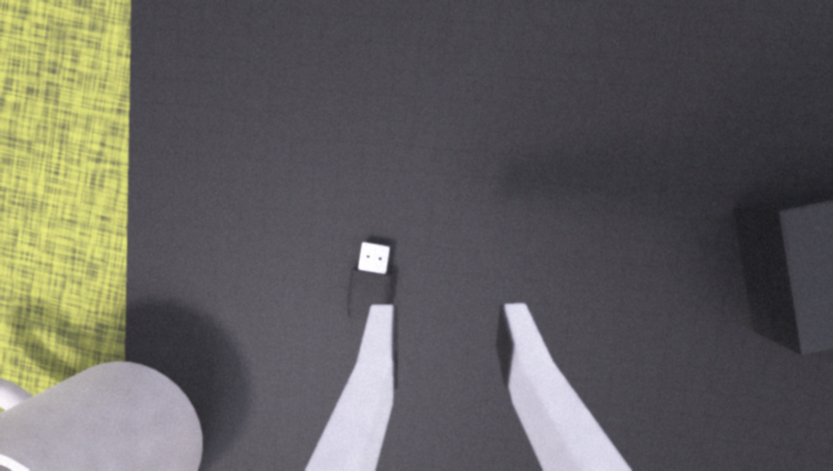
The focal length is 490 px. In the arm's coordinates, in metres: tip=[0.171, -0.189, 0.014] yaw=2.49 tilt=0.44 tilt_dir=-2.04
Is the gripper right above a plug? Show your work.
Plug: pixel (369, 281)
Going straight down, the gripper lands at: (449, 271)
Gap right in the picture ~ -0.034 m
Gap up in the picture ~ -0.003 m
Picture right, in the arm's axes = (cos(yaw), sin(yaw)) = (cos(2.49), sin(2.49)) = (-0.795, 0.606)
Picture up, in the arm's axes = (-sin(yaw), cos(yaw)) = (-0.606, -0.795)
Move = gap right * picture right + gap up * picture up = -0.034 * (-0.795, 0.606) + (-0.003) * (-0.606, -0.795) = (0.029, -0.018) m
Target = tip + move = (0.171, -0.189) + (0.029, -0.018) = (0.200, -0.207) m
Length of the move = sqrt(0.029**2 + (-0.018)**2) = 0.034 m
Lined up (within 0.02 m)? 0.034 >= 0.02, so no
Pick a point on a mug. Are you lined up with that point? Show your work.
Mug: pixel (100, 423)
Going straight down, the gripper lands at: (449, 271)
Gap right in the picture ~ -0.132 m
Gap up in the picture ~ -0.053 m
Picture right, in the arm's axes = (cos(yaw), sin(yaw)) = (cos(2.49), sin(2.49)) = (-0.795, 0.606)
Picture up, in the arm's axes = (-sin(yaw), cos(yaw)) = (-0.606, -0.795)
Move = gap right * picture right + gap up * picture up = -0.132 * (-0.795, 0.606) + (-0.053) * (-0.606, -0.795) = (0.137, -0.038) m
Target = tip + move = (0.171, -0.189) + (0.137, -0.038) = (0.308, -0.227) m
Length of the move = sqrt(0.137**2 + (-0.038)**2) = 0.142 m
Lined up (within 0.02 m)? 0.142 >= 0.02, so no
